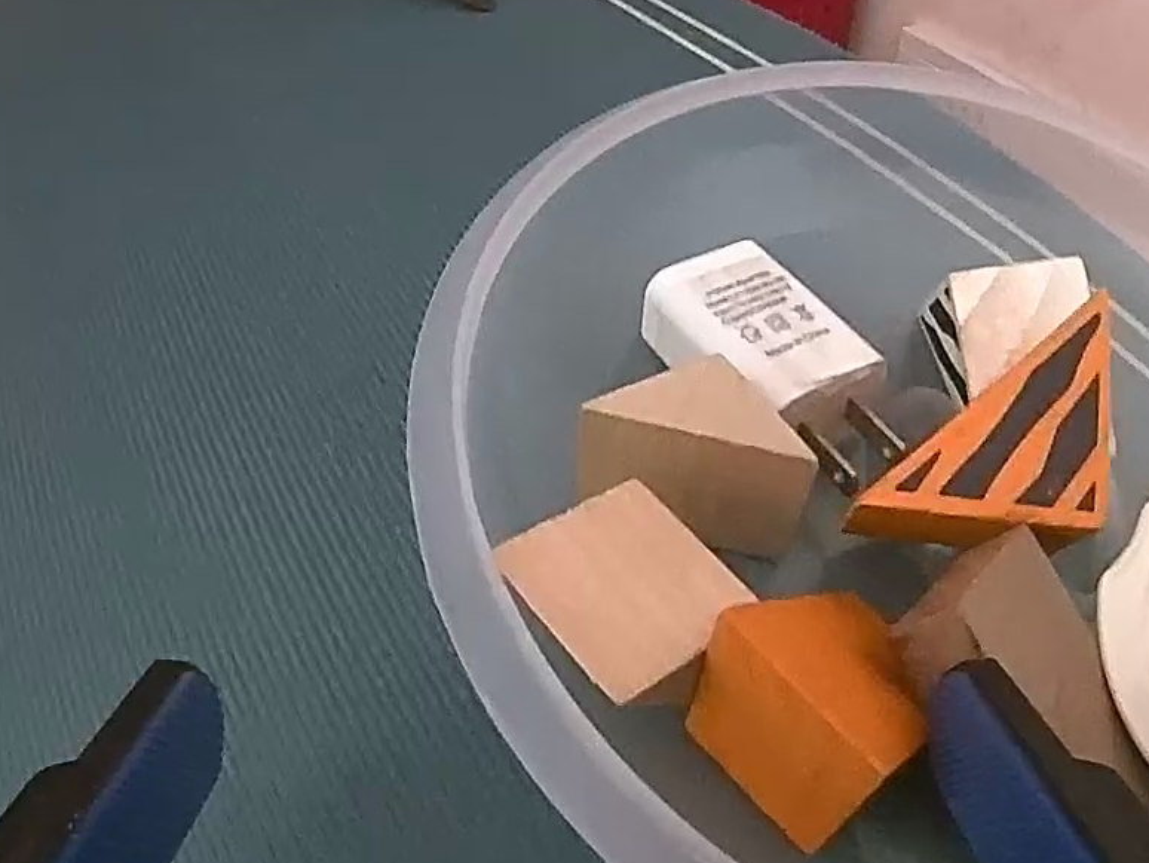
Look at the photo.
Prompt: Would you mind estimating how wide the brown fibre block at pixel <613, 574> is? Measure in centimeters. Round it.
Response: Something like 3 cm.

Prompt: From the camera, how far is the brown fibre block at pixel <613, 574>? Measure in centimeters. Round it.
Response: Somewhere near 13 cm.

Prompt: From this vantage point, how far off is the tan block at pixel <688, 432>? Measure in centimeters. Round it.
Response: Estimated at 14 cm.

